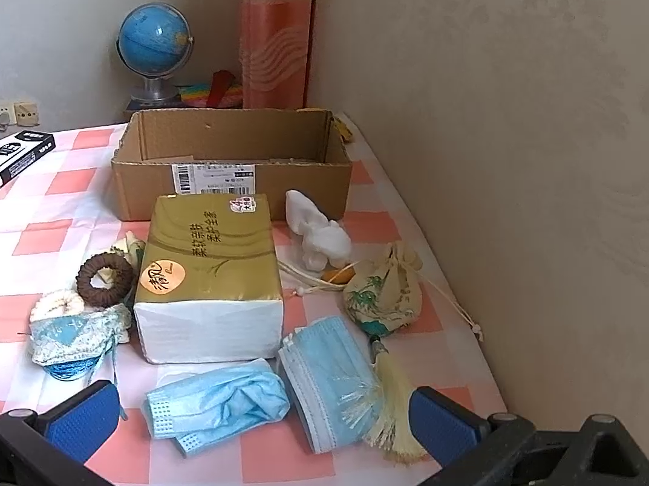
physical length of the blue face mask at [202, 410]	83mm
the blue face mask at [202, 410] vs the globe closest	the blue face mask
